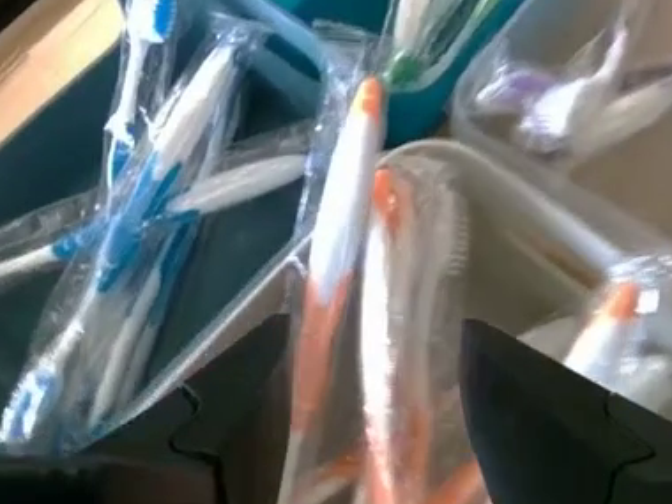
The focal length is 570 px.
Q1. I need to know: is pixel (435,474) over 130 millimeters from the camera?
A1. Yes.

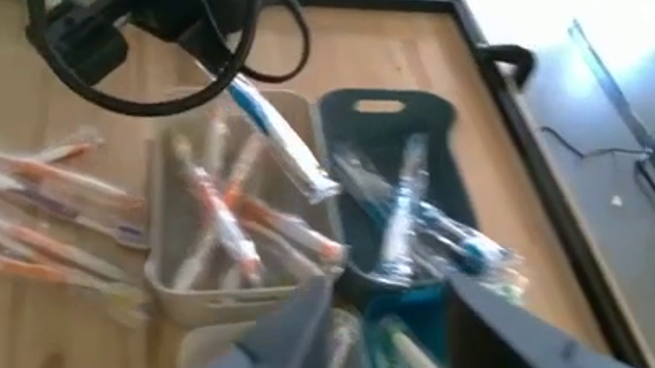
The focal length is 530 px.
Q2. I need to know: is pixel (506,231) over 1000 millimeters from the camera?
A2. No.

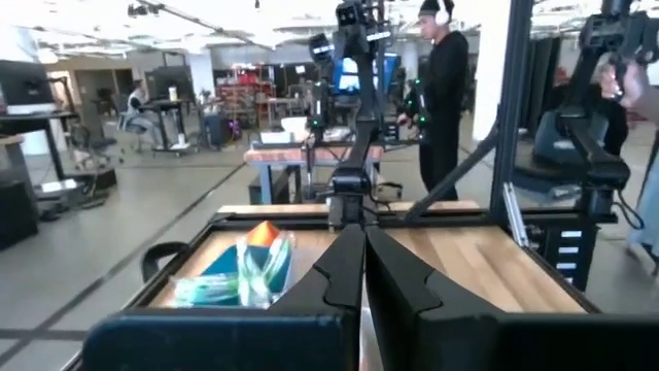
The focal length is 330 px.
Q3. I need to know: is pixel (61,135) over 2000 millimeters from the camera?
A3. Yes.

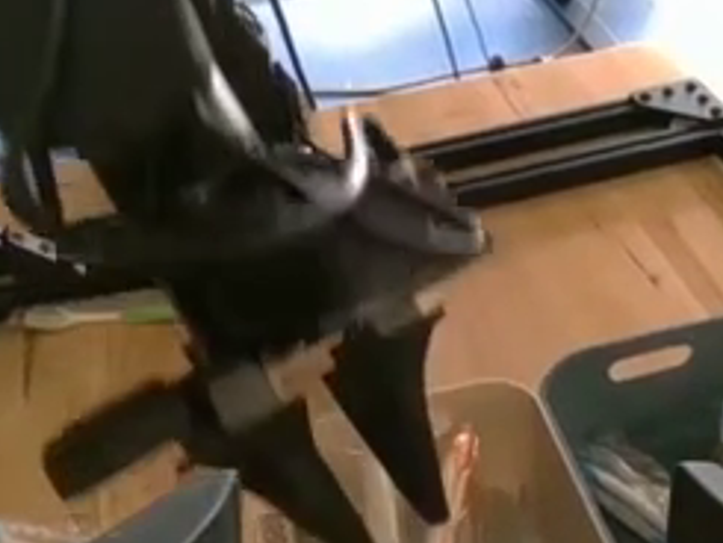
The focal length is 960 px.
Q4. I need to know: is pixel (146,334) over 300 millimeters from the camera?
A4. Yes.

